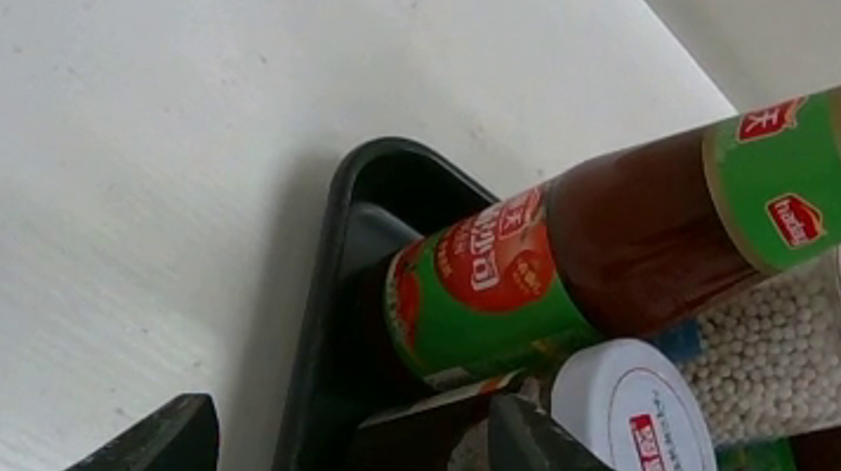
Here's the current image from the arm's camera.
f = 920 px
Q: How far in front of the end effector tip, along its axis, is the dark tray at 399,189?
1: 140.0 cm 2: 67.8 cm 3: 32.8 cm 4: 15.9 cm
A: 4
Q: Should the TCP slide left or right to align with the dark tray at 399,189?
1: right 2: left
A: 1
